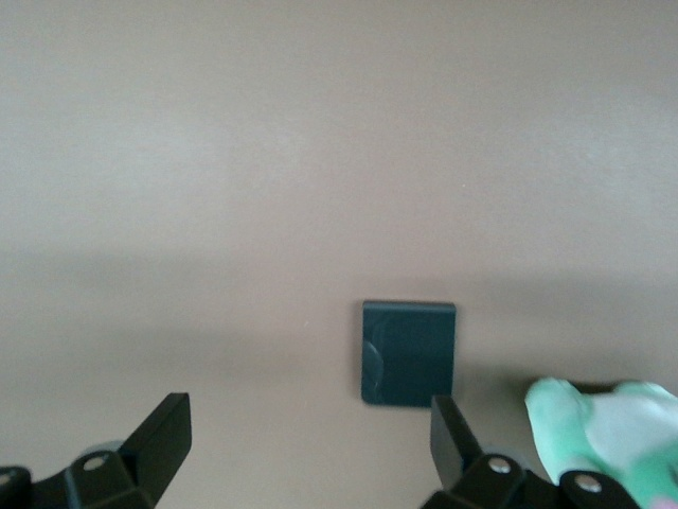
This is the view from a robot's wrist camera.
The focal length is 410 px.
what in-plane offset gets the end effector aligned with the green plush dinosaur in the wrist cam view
right: 17.4 cm and down: 5.3 cm
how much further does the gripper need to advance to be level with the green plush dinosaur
about 6.7 cm
